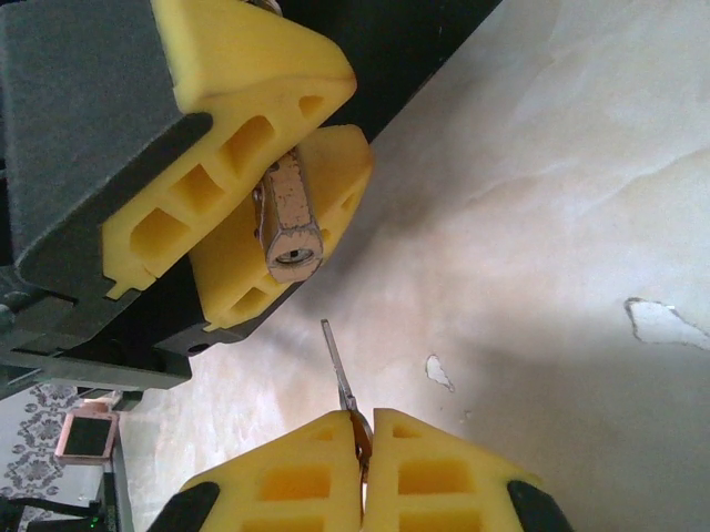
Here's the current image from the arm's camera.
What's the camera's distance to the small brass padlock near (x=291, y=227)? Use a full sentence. The z-distance from the camera to the small brass padlock near (x=291, y=227) is 8.7cm.
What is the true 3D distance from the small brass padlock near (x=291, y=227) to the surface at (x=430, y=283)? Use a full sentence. Between the small brass padlock near (x=291, y=227) and the surface at (x=430, y=283), the distance is 4.9cm.
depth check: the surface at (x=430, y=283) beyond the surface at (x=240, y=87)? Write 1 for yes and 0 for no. 1
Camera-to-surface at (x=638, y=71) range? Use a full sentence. From where the picture was taken, the surface at (x=638, y=71) is about 8.5cm away.
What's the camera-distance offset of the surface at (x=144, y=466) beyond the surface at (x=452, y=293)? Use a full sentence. The surface at (x=144, y=466) is farther from the camera than the surface at (x=452, y=293) by 24.3cm.
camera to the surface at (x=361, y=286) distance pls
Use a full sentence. Looking through the camera, the surface at (x=361, y=286) is about 15.0cm away.
